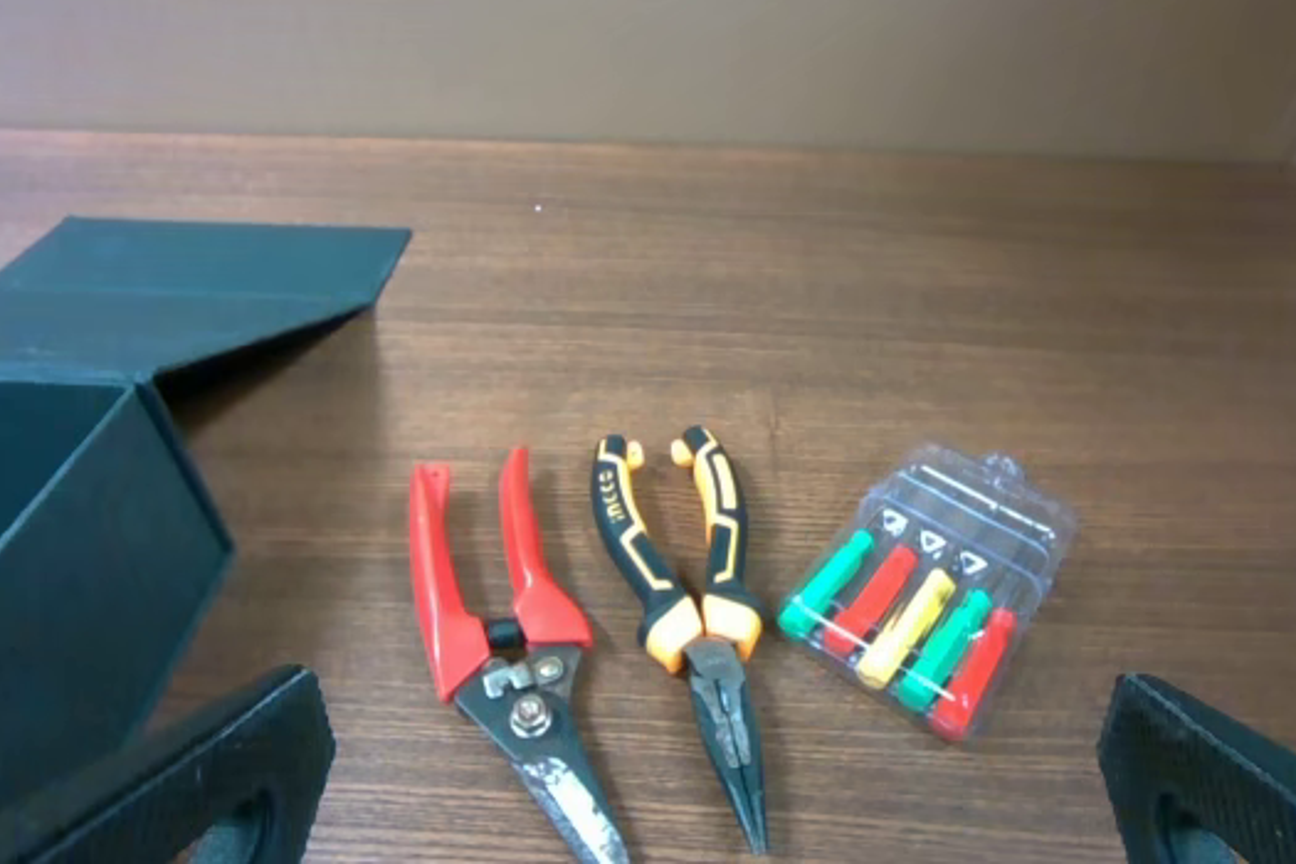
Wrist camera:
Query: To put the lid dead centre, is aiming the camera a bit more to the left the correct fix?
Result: yes
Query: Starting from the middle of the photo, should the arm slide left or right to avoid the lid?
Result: right
